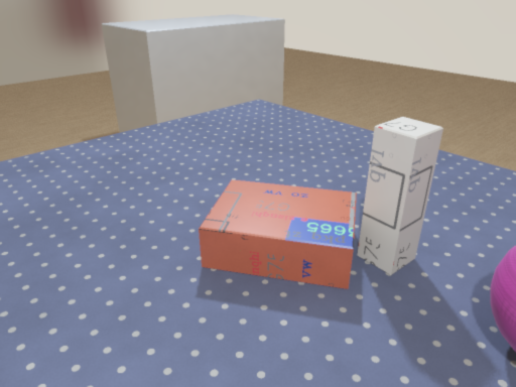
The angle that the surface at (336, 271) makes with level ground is 90°.
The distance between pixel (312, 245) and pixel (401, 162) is 2.6 inches.
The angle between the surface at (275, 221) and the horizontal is 0°.
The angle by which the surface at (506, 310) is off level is 89°.
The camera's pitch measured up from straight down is 62°.
